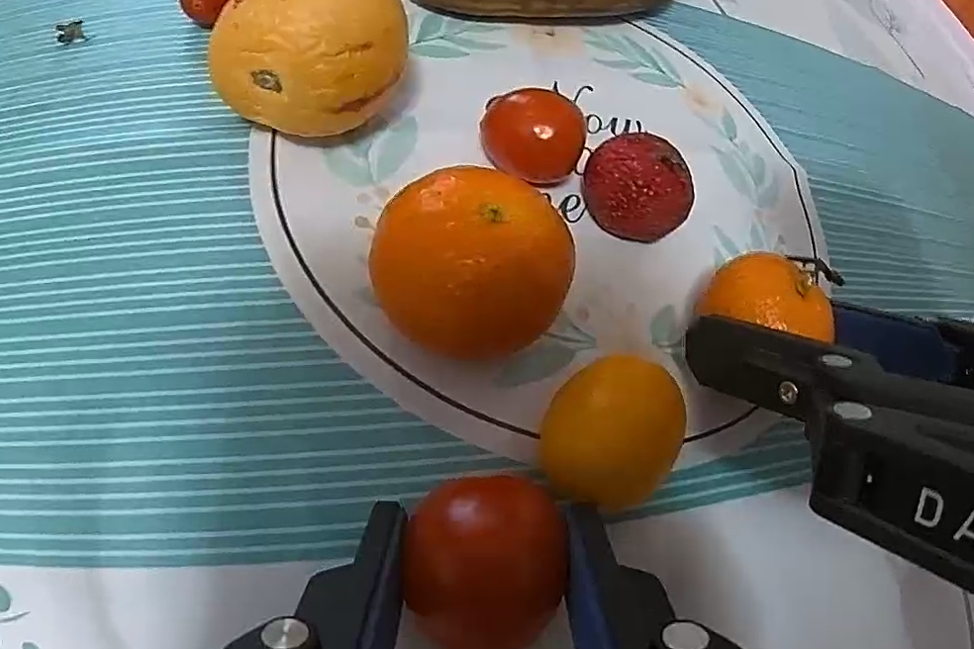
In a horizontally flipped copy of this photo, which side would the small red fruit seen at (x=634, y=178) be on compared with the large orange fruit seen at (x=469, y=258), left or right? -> left
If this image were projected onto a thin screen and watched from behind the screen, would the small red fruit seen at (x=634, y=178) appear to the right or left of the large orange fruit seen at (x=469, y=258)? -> left
